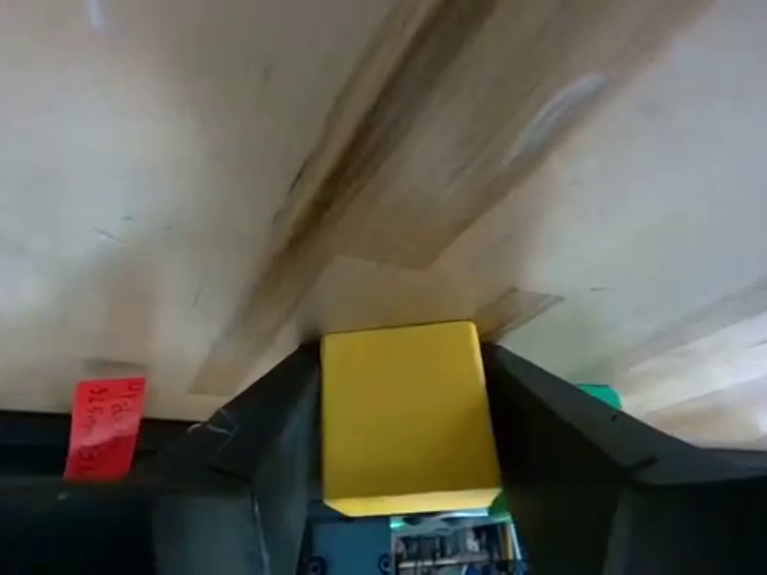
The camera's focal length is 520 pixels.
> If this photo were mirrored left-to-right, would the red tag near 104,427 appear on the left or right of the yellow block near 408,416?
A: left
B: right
B
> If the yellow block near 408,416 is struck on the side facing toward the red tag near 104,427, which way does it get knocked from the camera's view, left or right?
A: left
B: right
B
